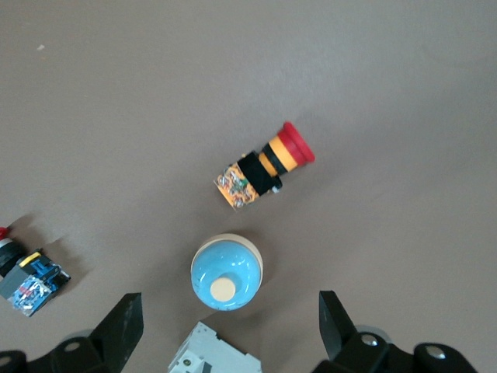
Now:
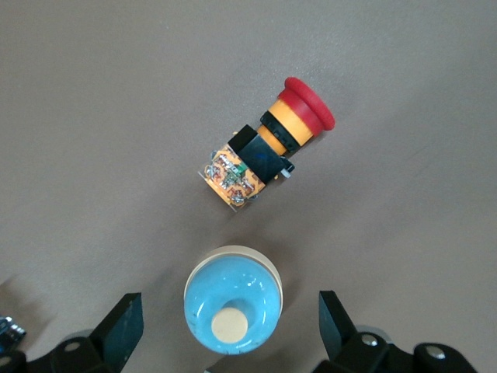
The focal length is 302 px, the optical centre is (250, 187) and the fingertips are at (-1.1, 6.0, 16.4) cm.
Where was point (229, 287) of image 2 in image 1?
[225, 264]
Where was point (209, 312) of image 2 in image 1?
[209, 279]
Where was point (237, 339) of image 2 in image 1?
[226, 299]
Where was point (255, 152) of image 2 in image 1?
[255, 173]
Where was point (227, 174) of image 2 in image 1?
[234, 185]
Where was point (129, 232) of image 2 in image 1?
[155, 214]
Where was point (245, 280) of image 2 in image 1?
[236, 260]
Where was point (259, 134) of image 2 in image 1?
[260, 160]
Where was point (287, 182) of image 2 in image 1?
[276, 195]
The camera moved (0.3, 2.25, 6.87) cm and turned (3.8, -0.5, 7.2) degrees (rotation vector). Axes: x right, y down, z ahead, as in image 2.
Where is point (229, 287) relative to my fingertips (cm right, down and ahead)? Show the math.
Match in image 1: (225, 264)
Lens distortion: small
Without the rotation = (225, 264) rotated by (-3.8, 0.5, -7.2) degrees = (238, 288)
Disparity in x = 238 - 229 = 9 px, too small to triangulate
Depth ~ 17.2 cm
Right of the camera = (x - centre x) * depth / focal length = (229 - 250) * 17.2 / 302 = -1.2 cm
Down from the camera = (y - centre y) * depth / focal length = (287 - 187) * 17.2 / 302 = 5.7 cm
Offset = (right, down, depth) - fingertips = (-1.2, 5.7, 17.2) - (-1.1, 6.0, 16.4) = (-0.1, -0.3, 0.8) cm
If I closed now, would that point be between the fingertips? maybe
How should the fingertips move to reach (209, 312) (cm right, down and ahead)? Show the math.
Match in image 1: (209, 279)
Lens distortion: small
Without the rotation = (209, 279) rotated by (-3.8, 0.5, -7.2) degrees = (224, 306)
Disparity in x = 224 - 209 = 15 px
Pixels from centre = 224 - 250 = -26 px
Depth = (focal length * move right - pixels from centre * move ahead) / disparity = (302 * 0.3 - (-26) * 6.87) / 15 = (90.6 - (-178.62)) / 15 = 269.22 / 15 = 17.9 cm
Right of the camera = (x - centre x) * depth / focal length = (209 - 250) * 17.9 / 302 = -2.4 cm
Down from the camera = (y - centre y) * depth / focal length = (312 - 187) * 17.9 / 302 = 7.4 cm
Offset = (right, down, depth) - fingertips = (-2.4, 7.4, 17.9) - (-1.1, 6.0, 16.4) = (-1.3, 1.4, 1.5) cm
If I closed now, would that point be between the fingertips? maybe
